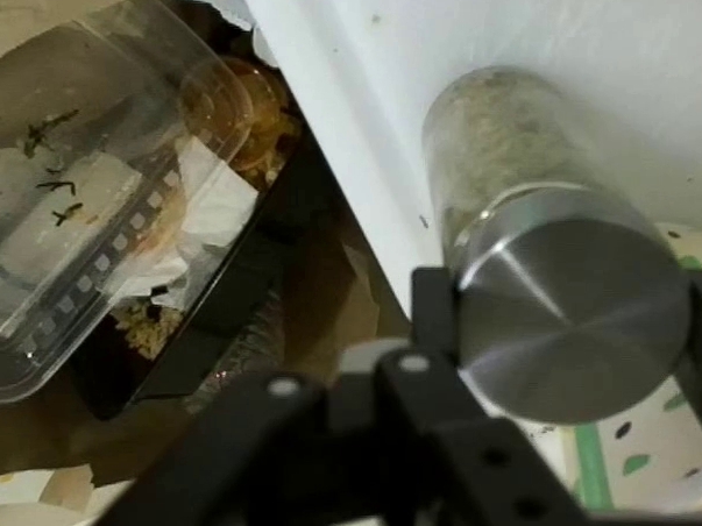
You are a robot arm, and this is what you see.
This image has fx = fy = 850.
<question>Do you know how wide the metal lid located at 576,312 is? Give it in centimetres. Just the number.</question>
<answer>4.1</answer>
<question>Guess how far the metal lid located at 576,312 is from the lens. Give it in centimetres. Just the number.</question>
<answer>15.1</answer>
